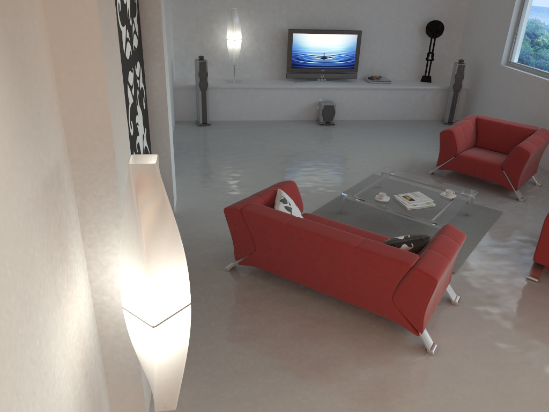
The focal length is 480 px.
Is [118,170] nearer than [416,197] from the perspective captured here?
Yes

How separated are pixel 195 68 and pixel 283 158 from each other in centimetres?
245

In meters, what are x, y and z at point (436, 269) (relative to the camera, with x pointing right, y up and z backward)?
(1.10, -0.43, -3.22)

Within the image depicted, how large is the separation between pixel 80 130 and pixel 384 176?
4299 mm

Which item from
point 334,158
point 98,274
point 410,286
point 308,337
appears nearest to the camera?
point 98,274

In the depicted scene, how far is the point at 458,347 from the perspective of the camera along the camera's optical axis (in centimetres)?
356

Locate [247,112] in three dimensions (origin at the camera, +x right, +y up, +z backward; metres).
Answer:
(-0.49, 1.71, -8.74)

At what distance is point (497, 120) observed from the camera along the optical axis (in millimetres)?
6592

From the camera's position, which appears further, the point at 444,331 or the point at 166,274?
the point at 444,331

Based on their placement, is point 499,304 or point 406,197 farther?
point 406,197

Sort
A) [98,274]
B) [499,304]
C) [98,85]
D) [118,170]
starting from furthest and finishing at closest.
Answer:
[499,304] → [98,274] → [118,170] → [98,85]

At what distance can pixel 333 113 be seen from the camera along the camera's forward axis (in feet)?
28.2

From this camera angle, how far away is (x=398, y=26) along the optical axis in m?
8.98

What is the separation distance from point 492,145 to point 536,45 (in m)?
2.07

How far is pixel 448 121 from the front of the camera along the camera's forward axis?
897 centimetres

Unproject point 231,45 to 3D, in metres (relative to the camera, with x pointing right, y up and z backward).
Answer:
(-0.75, 2.83, -8.39)

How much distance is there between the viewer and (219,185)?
6078 mm

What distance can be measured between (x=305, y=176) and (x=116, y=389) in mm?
4210

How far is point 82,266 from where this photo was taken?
2.28 meters

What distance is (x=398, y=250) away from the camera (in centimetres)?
337

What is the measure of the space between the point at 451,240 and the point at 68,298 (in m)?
2.75

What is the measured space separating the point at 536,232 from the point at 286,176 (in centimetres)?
306

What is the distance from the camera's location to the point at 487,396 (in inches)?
124
